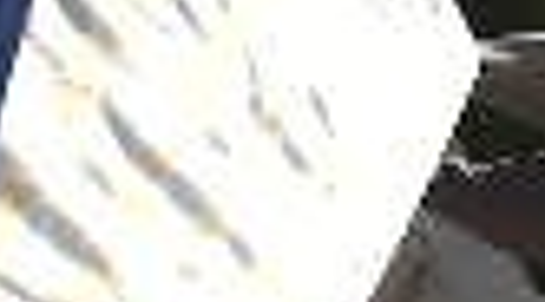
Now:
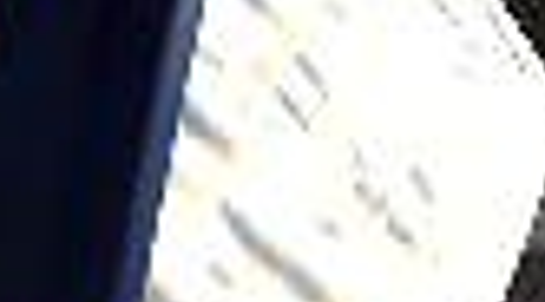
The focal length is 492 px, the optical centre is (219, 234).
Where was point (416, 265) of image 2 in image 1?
[310, 192]
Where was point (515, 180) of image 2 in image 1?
[419, 122]
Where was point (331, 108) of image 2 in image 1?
[230, 18]
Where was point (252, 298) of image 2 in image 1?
[133, 209]
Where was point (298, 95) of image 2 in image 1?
[196, 1]
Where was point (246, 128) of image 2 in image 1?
[136, 28]
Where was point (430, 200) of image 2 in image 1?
[328, 125]
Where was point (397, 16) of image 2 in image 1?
out of view
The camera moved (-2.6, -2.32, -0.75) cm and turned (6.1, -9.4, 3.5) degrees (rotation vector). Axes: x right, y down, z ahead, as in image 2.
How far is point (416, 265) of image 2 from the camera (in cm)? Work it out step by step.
Same point in image 1: (310, 192)
Lens distortion: too large to triangulate
Estimated depth ≈ 37.9 cm
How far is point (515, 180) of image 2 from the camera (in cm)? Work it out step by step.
Same point in image 1: (419, 122)
Lens distortion: too large to triangulate
Estimated depth ≈ 42.8 cm
